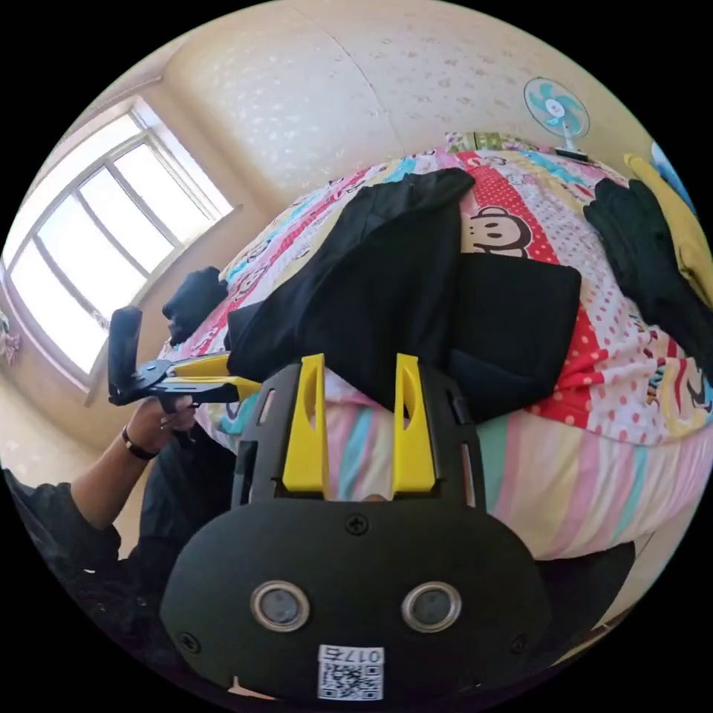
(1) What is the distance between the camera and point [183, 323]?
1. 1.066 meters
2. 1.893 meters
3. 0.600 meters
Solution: 3
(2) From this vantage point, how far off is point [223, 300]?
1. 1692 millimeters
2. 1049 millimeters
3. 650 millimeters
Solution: 3
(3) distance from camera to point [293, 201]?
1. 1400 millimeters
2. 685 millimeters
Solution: 1
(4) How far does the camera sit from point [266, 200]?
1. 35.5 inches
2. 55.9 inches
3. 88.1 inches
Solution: 2
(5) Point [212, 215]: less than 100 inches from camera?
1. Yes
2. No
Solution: 1
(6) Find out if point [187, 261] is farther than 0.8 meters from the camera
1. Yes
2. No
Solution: 1
